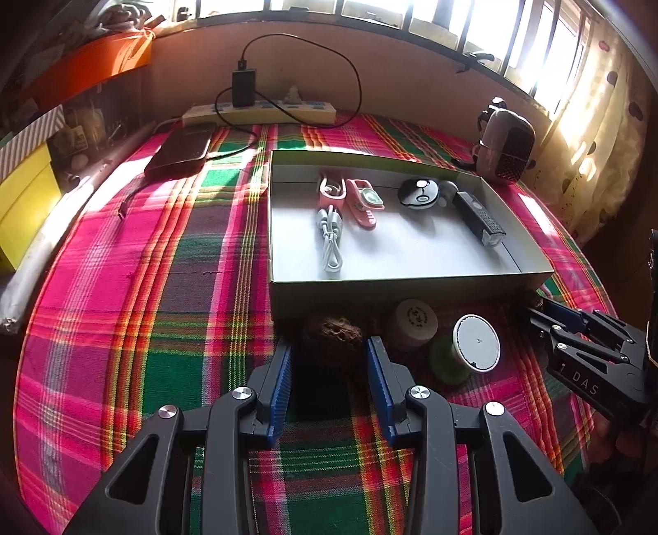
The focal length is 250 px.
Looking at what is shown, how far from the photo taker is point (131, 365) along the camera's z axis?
0.11 m

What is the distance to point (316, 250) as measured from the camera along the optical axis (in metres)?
0.18

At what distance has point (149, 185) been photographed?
0.667ft

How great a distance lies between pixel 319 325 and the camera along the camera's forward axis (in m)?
0.11

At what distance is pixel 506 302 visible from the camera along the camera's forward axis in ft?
0.58

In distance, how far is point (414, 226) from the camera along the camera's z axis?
21.3 cm

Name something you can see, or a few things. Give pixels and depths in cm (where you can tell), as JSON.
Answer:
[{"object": "power strip", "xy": [263, 111], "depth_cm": 32.4}, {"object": "open cardboard box", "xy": [411, 281], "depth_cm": 12.8}, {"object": "pink clip", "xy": [364, 202], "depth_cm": 18.8}, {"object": "grey USB cable", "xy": [331, 239]}, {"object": "round black-and-white gadget", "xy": [420, 194], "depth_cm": 21.8}, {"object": "small white-capped pot", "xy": [415, 319], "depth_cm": 13.2}]

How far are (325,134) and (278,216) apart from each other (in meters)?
0.21

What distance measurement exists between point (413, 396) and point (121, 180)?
1.125ft

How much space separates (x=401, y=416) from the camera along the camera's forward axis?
71 mm

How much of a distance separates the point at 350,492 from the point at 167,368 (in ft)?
0.37

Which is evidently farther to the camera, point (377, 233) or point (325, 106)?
point (325, 106)

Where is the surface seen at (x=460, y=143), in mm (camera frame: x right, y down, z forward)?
(303, -314, 466)

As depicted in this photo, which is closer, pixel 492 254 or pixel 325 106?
pixel 492 254

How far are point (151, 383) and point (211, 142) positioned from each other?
1.002 feet

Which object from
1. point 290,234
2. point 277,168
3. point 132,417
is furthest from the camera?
point 277,168

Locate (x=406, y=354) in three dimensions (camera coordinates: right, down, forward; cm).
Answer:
(4.5, 4.3, 13.9)

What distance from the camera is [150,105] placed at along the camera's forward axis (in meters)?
0.34
